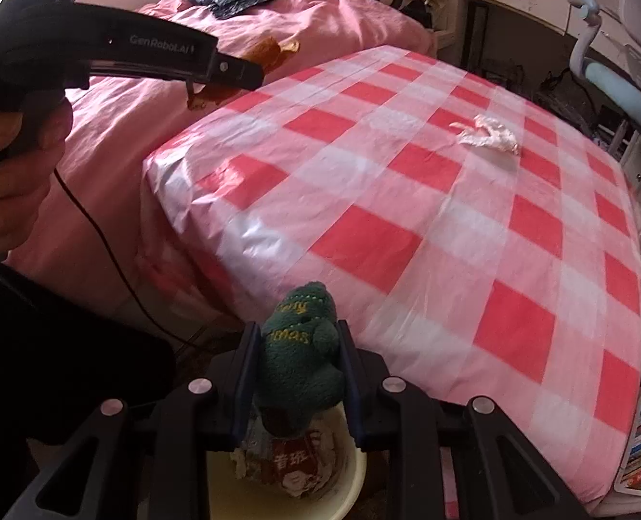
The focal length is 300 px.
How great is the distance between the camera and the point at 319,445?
430mm

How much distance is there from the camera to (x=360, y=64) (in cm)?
38.0

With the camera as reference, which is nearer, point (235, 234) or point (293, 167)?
point (235, 234)

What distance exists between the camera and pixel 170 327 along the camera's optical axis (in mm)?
415

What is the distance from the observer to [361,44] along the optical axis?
435 millimetres

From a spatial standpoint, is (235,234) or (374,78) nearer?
(235,234)

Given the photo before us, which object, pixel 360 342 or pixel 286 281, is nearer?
pixel 360 342

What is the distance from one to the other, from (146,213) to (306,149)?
0.181m

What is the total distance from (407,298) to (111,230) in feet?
0.952

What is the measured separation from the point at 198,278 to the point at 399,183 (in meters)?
0.235

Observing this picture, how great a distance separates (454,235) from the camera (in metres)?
0.191

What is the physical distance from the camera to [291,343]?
10.3cm

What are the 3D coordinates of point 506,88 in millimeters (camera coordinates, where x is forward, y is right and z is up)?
(988, 871, 775)

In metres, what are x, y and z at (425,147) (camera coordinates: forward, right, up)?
(0.253, 0.100, 0.104)

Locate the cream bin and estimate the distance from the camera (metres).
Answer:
(287, 502), 0.339 metres

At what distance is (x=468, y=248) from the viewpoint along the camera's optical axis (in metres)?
0.184

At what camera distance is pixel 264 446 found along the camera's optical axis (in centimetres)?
42.0

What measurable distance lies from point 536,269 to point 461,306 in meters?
0.078
